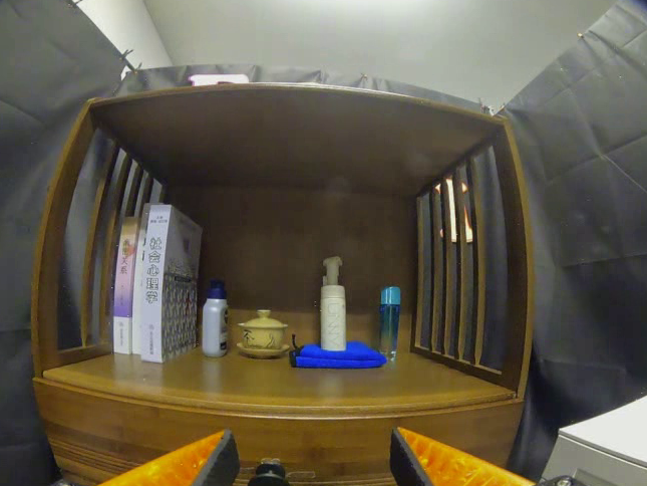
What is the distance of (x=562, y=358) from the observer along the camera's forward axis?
0.798m

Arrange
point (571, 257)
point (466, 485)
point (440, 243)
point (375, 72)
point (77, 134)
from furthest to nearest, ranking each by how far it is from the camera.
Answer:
point (375, 72)
point (571, 257)
point (440, 243)
point (77, 134)
point (466, 485)

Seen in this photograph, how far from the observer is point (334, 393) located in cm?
31.1

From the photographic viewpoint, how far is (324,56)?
142.0 cm

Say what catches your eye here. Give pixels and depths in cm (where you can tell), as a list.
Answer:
- wooden cabinet (285, 424): 24.6 cm
- dark round knob (269, 481)
- white bottle (215, 321): 46.5 cm
- small lidded pot (263, 332): 47.4 cm
- countertop (274, 381): 35.0 cm
- blue cloth (337, 355): 44.1 cm

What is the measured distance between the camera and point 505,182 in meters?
0.357

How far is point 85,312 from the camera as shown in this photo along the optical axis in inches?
13.58

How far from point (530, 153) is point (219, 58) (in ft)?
4.923

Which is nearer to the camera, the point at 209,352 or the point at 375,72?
the point at 209,352

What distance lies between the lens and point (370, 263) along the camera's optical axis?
64.4cm

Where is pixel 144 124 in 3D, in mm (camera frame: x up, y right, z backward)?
(203, -242, -384)

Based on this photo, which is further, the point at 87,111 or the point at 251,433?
the point at 87,111

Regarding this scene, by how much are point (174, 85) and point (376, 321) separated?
1.439m

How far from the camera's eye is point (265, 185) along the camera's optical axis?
0.640 metres

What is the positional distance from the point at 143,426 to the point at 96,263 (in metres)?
0.275

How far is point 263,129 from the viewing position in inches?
16.93

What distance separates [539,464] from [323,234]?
1129mm

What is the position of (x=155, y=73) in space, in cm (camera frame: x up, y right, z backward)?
(98.8, -77.7, -123.7)
